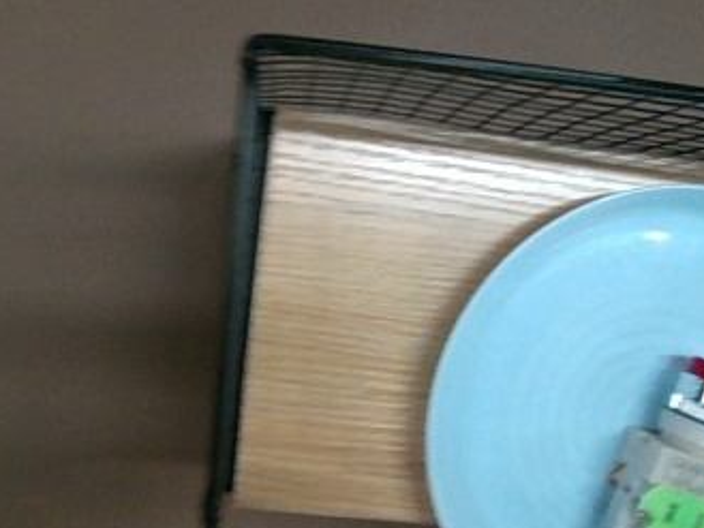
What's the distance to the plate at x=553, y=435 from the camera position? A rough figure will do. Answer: ~321 millimeters
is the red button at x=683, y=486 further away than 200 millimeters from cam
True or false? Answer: True
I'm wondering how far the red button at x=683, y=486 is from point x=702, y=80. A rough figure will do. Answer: ~273 millimeters
